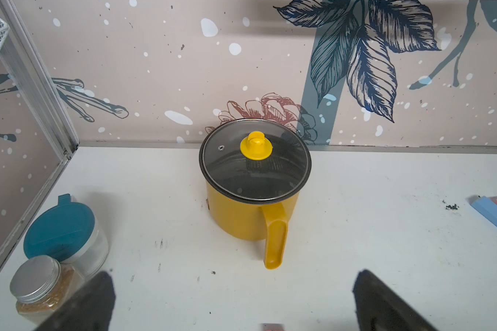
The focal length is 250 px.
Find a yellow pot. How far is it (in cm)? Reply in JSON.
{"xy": [254, 157], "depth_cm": 36.2}
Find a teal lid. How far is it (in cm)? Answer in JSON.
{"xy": [58, 232], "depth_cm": 33.3}
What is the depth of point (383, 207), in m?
0.469
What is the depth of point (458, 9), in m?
0.440
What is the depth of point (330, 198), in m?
0.481
